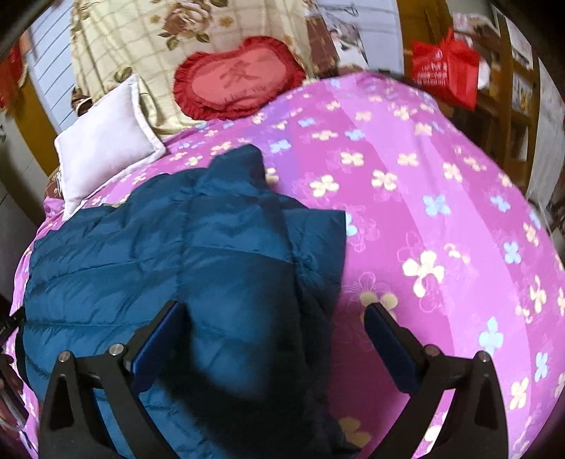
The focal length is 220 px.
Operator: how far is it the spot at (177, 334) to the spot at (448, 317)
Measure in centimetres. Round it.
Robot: Approximately 21 cm.
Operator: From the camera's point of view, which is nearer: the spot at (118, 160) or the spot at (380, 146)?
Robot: That would be the spot at (380, 146).
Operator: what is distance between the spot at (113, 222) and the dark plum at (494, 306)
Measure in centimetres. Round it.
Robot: I can't spot any dark plum.
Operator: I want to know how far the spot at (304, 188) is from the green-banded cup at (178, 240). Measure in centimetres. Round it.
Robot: I'd need a view that shows the green-banded cup, and this one doesn't.
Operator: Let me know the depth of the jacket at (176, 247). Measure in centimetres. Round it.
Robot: It's roughly 15 cm from the lens.
